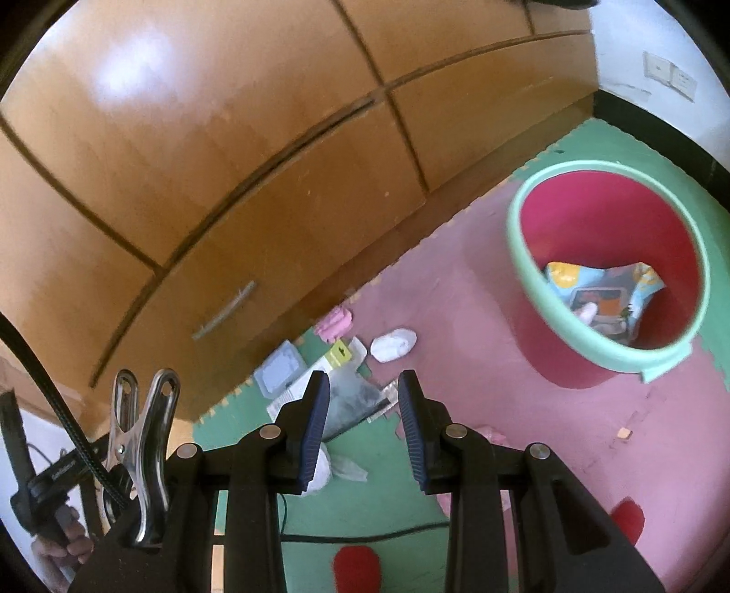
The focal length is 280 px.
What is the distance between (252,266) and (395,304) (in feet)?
0.93

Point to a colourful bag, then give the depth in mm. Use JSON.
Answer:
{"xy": [602, 292], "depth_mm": 284}

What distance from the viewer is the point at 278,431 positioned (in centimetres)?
7.8

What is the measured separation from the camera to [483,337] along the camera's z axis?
44.9cm

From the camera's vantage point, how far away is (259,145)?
11.39 inches

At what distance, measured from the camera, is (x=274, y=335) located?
57.5cm

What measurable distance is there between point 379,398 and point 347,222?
0.993 feet

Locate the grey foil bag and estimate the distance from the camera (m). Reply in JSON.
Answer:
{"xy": [351, 397], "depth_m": 0.479}

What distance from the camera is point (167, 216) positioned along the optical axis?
28.3 cm

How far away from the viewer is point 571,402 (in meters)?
0.33

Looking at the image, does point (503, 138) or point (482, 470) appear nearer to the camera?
point (482, 470)

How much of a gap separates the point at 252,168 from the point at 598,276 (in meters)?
0.51

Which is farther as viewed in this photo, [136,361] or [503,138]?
[503,138]

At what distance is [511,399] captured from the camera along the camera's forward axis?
0.38 m

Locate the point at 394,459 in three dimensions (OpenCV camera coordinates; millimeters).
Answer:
(49, 254, 415)

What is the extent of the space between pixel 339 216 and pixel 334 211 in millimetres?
14

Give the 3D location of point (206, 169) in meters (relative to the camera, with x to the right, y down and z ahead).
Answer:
(-0.194, -0.167, 0.275)

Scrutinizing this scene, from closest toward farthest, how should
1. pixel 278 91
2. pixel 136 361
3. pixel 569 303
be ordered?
pixel 278 91 → pixel 569 303 → pixel 136 361

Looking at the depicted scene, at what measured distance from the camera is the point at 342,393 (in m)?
0.48
